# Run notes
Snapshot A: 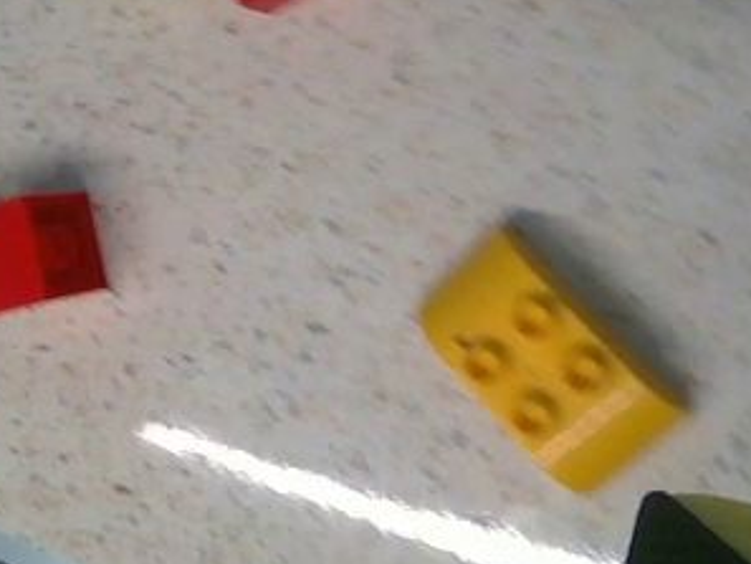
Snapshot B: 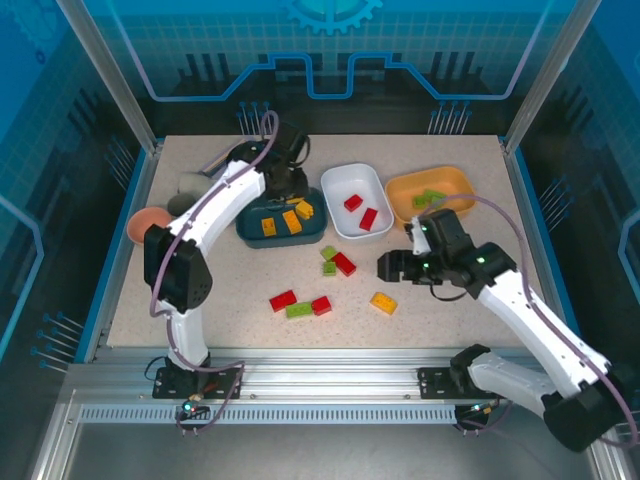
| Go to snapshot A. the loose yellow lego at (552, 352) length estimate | 2.3 inches |
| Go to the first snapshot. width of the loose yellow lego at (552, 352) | 1.3 inches |
